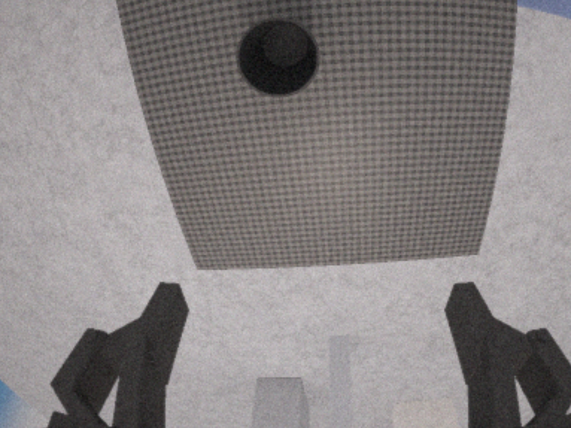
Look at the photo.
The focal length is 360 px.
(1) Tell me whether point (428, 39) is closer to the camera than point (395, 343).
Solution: Yes.
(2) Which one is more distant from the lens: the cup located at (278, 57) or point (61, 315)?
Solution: Point (61, 315).
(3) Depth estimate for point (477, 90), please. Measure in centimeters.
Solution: 41.3cm.
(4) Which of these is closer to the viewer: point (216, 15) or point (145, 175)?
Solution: Point (216, 15).
